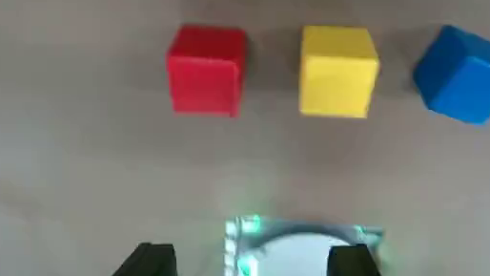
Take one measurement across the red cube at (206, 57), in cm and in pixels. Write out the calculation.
Actual size ~ 6.7 cm
Edges: (202, 113), (209, 26)
Apparent size = sqrt((209 - 202)**2 + (113 - 26)**2) = 87 px
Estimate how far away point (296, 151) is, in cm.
37.1
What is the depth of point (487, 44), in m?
0.274
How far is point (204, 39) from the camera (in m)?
0.266
